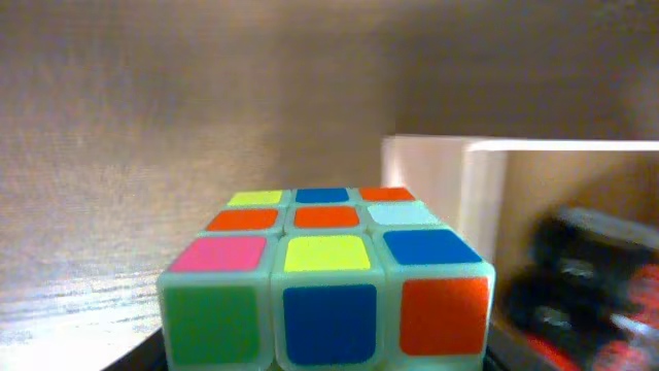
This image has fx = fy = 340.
What's the range from the camera to pixel (167,81)?
Answer:
17.9 cm
I want to know how far pixel (108,187) is from the camera.
Answer:
18.4 cm
What's the distance between pixel (348,22) and pixel (286,78)?
Answer:
4.6 cm
Give me the depth of pixel (455,205).
Answer:
21.0 cm
How far back from the lens is pixel (286,78)?
Answer:
18.6 cm
